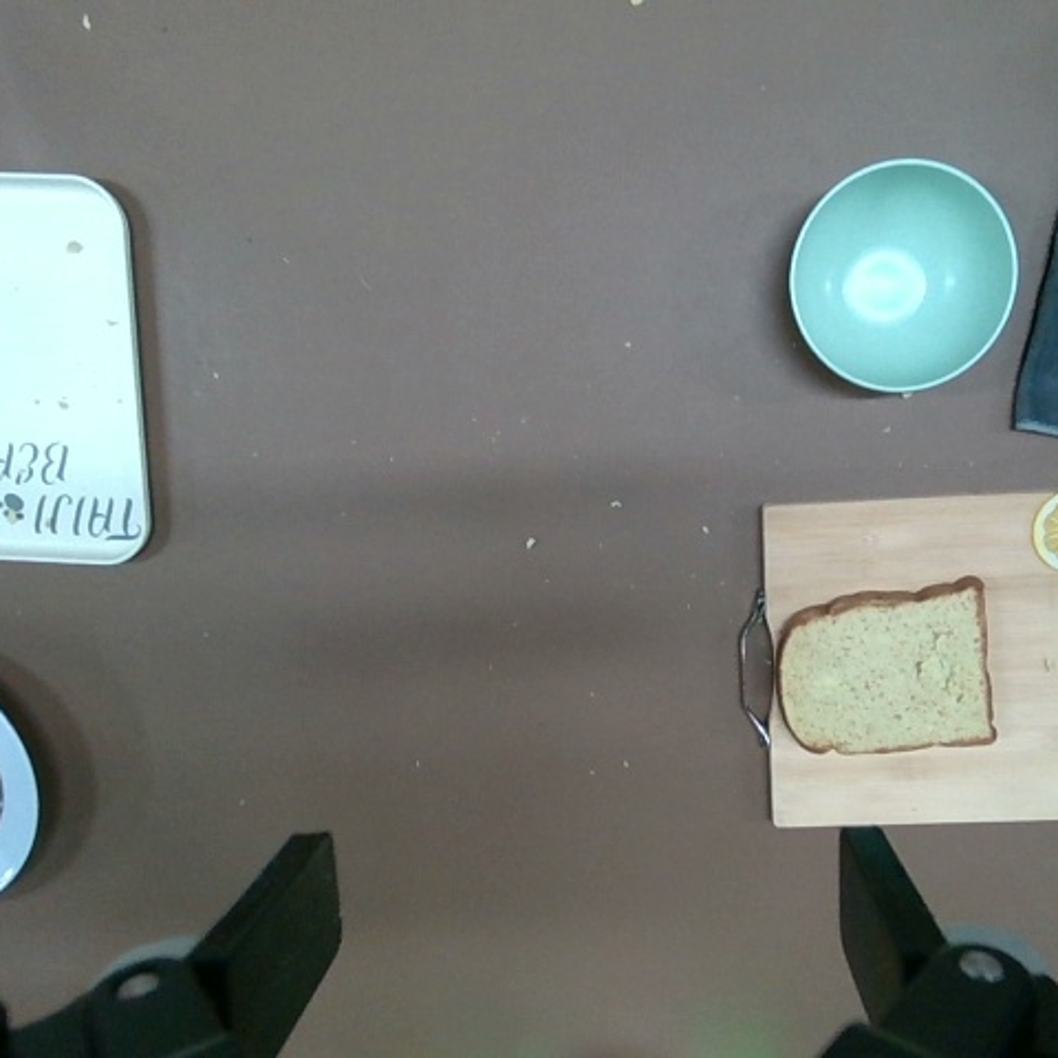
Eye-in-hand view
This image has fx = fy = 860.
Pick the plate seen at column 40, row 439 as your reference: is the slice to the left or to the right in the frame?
right
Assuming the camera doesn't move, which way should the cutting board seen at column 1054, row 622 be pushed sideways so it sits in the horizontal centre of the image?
left
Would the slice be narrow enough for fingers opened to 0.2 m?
yes
